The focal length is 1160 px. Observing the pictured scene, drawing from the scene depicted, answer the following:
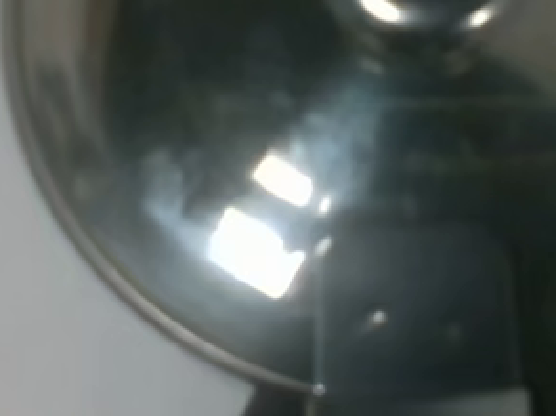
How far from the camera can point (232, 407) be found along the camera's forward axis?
0.766 ft

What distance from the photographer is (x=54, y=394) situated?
23.5 cm

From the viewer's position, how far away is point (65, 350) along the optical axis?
236mm

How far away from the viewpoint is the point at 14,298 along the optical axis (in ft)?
0.777

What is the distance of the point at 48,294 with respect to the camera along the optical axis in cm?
23.7

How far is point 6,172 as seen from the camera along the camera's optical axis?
24.0 centimetres

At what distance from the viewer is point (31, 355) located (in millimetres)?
236

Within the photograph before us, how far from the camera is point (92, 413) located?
234mm

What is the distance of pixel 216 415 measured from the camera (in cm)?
23.4

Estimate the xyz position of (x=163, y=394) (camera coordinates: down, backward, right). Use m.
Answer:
(0.036, -0.234, -0.022)
